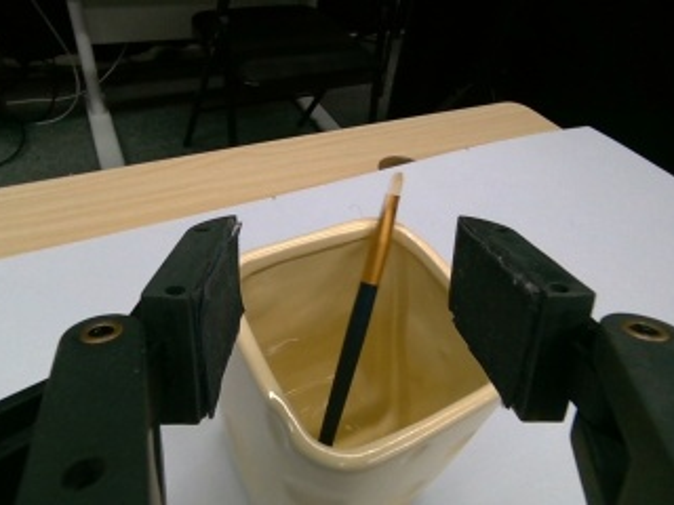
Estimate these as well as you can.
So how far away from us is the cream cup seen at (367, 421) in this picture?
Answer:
about 9.1 inches
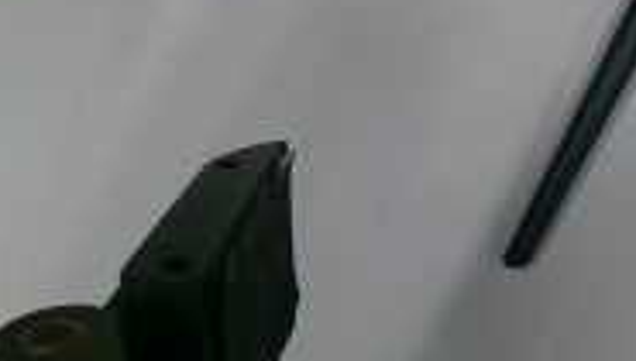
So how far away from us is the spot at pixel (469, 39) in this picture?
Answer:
about 5.9 inches
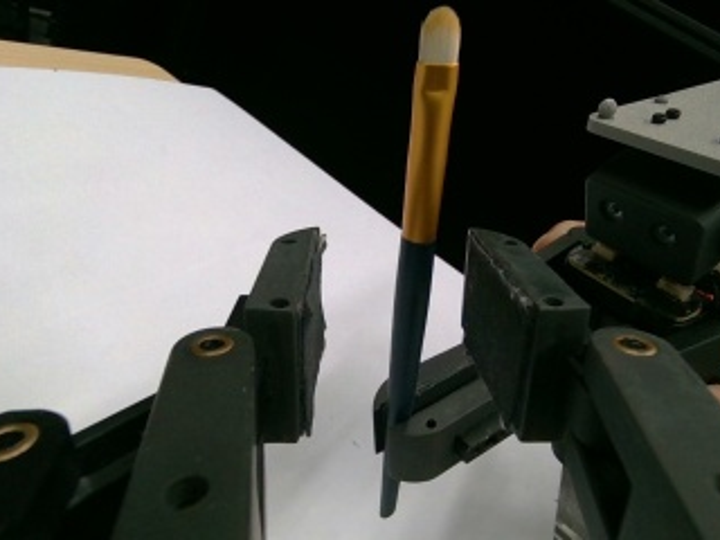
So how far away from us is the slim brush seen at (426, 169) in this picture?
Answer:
about 3.7 inches
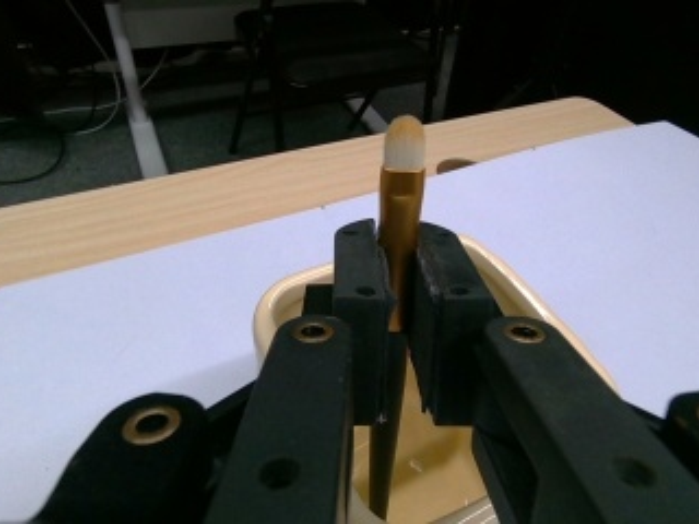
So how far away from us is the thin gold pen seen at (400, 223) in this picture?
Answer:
about 3.9 inches
